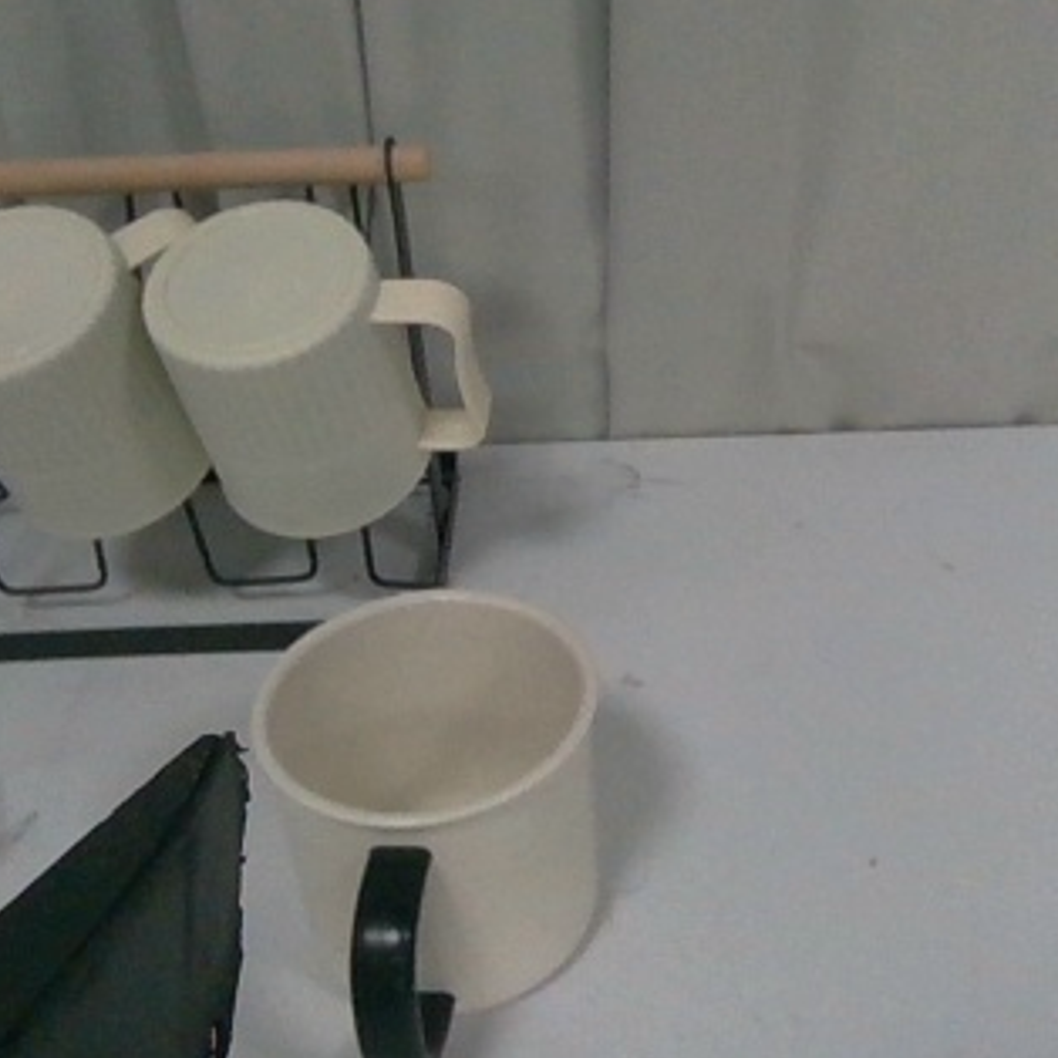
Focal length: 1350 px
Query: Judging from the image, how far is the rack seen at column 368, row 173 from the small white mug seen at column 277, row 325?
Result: ~8.8 centimetres
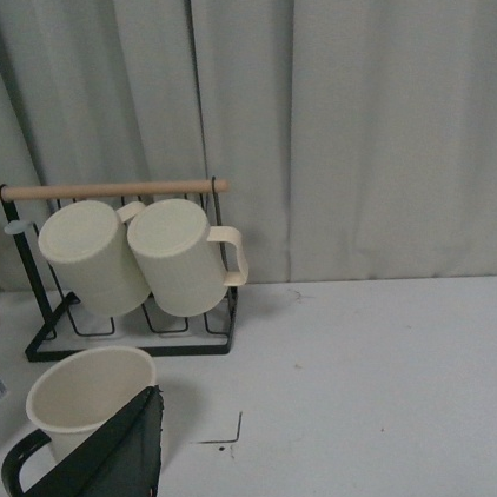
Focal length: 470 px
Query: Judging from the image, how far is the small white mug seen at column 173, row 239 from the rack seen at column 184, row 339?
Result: ~15.7 centimetres
